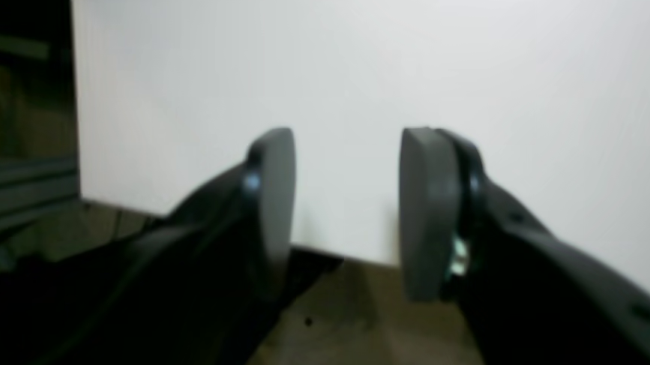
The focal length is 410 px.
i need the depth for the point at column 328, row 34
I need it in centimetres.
About 18.0 cm from the camera.

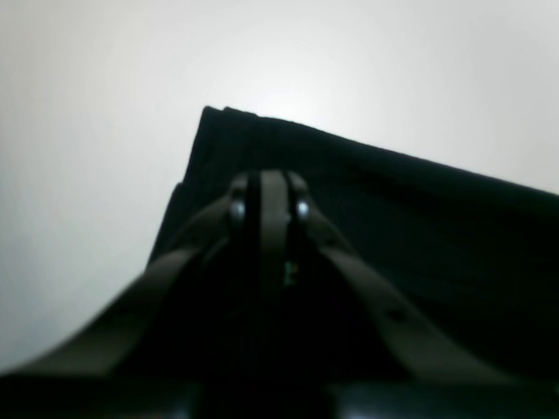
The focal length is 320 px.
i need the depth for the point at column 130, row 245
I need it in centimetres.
About 14.8 cm from the camera.

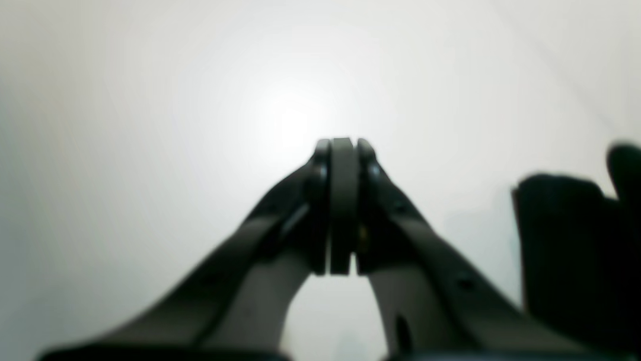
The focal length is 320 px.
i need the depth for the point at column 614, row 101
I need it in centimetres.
About 29.8 cm from the camera.

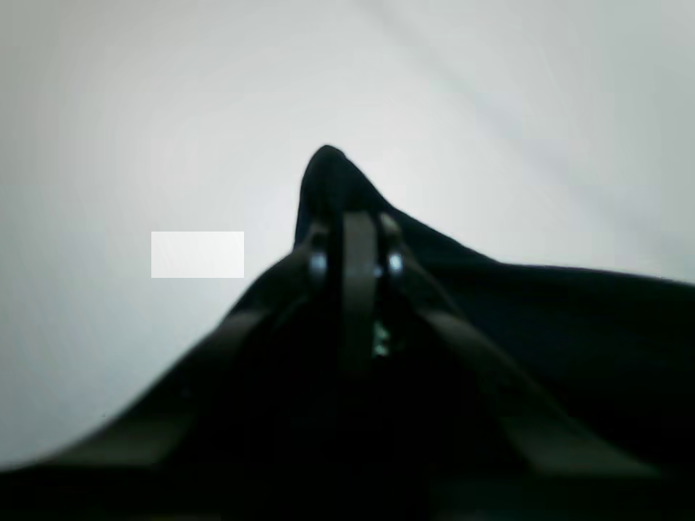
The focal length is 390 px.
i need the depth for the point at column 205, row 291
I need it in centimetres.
About 18.8 cm from the camera.

